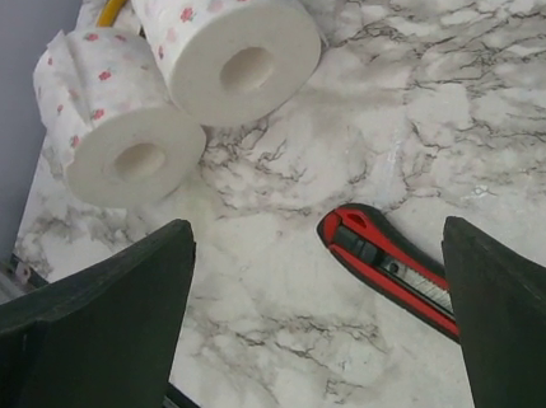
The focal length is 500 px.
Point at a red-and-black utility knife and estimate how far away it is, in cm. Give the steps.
Position in the image: (357, 234)
Edges: (379, 291), (416, 248)
Span in pixels = √((416 - 379)² + (291 - 248)²) = 57 px
Real span ≈ 3.4 cm
Depth = focal length · real span / span in pixels = 500 · 3.4 / 57 = 29.8 cm
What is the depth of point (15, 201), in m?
0.678
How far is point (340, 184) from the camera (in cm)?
34.4
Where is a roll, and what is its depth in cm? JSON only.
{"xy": [236, 43], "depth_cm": 32.0}
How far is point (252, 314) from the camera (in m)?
0.371
